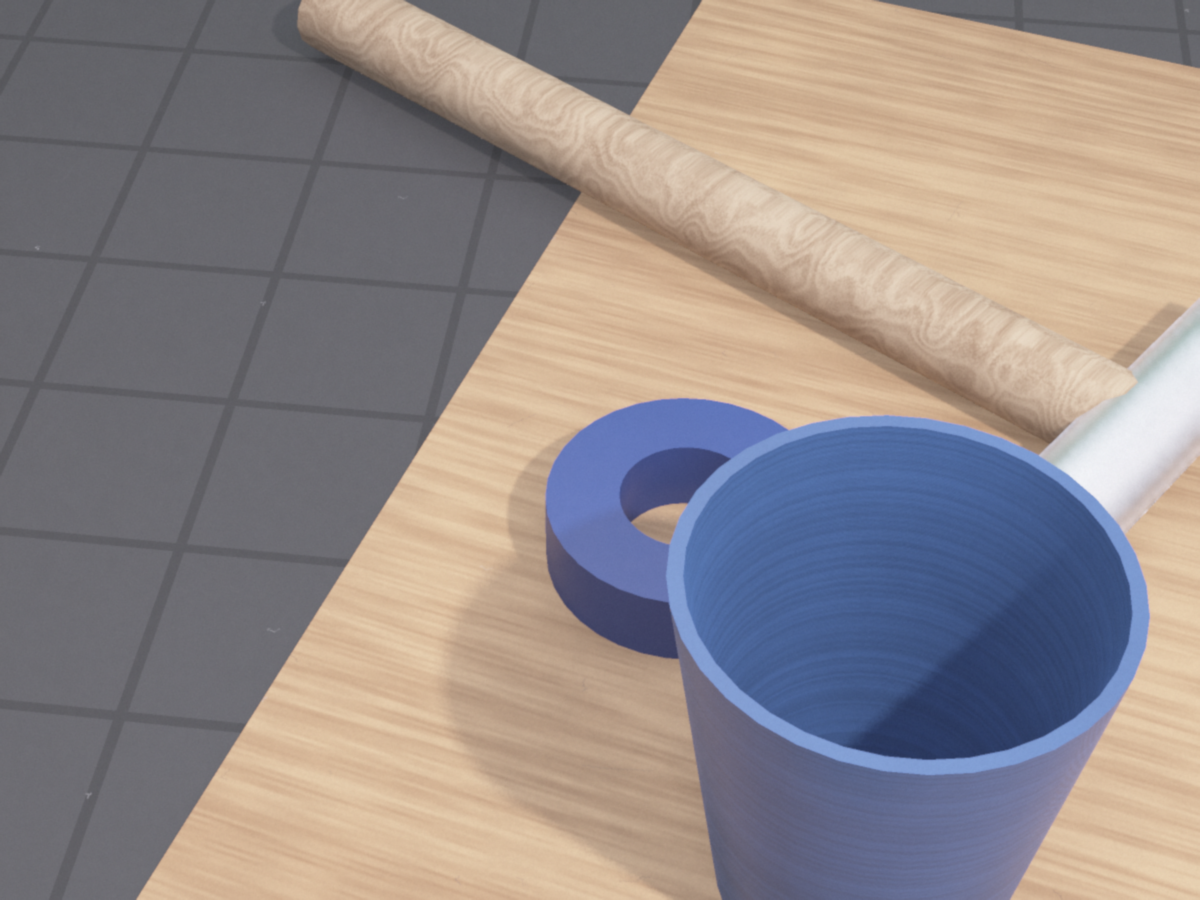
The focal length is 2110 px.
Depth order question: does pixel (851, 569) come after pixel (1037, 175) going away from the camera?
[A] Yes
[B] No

B

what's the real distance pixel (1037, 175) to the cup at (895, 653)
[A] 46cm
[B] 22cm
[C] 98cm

B

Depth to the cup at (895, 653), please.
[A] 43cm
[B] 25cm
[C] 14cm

A

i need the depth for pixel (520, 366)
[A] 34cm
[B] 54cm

B

